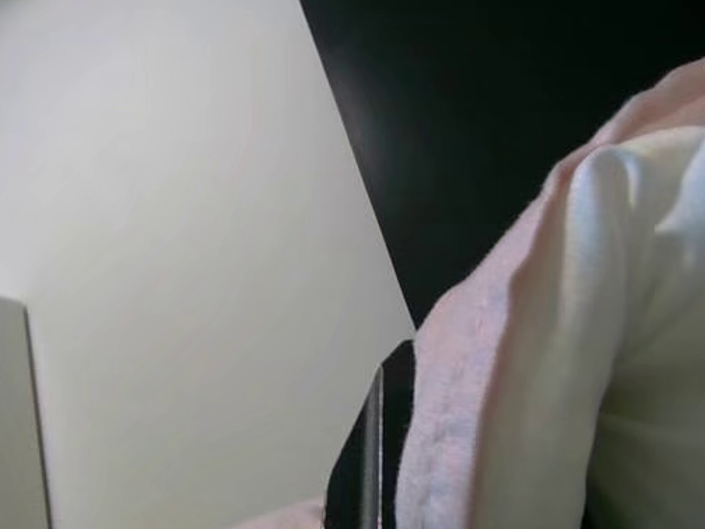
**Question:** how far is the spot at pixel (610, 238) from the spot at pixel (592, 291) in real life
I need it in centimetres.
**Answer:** 0.8 cm

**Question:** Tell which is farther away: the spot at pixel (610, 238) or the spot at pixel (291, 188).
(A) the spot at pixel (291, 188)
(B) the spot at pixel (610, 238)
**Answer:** (A) the spot at pixel (291, 188)

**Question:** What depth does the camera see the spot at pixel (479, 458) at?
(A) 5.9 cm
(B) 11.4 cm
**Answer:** (A) 5.9 cm

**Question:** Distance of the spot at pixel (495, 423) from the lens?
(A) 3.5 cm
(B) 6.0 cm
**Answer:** (B) 6.0 cm

